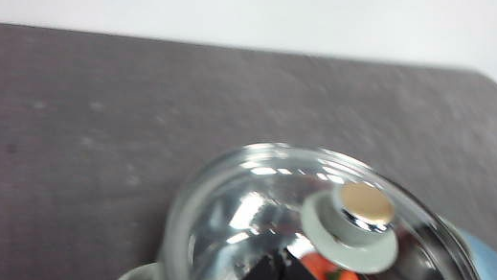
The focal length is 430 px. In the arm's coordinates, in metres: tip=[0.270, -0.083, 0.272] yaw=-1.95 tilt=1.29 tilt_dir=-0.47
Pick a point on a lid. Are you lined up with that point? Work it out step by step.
Lid: pixel (264, 198)
Going straight down, the gripper lands: below the image
Offset right in the image ≈ 0.030 m
Offset up in the image ≈ 0.199 m
Image right, in the arm's axes = (cos(yaw), sin(yaw)) = (cos(-1.95), sin(-1.95)) = (-0.370, -0.929)
Image up, in the arm's axes = (-sin(yaw), cos(yaw)) = (0.929, -0.370)
Move = offset right × image right + offset up × image up = 0.030 × (-0.370, -0.929) + 0.199 × (0.929, -0.370) = (0.174, -0.102) m
Goal = tip + move = (0.270, -0.083) + (0.174, -0.102) = (0.444, -0.185) m
Distance to move = √(0.174² + (-0.102)²) = 0.202 m
Lined up (within 0.02 m)? 0.202 ≥ 0.02, so no
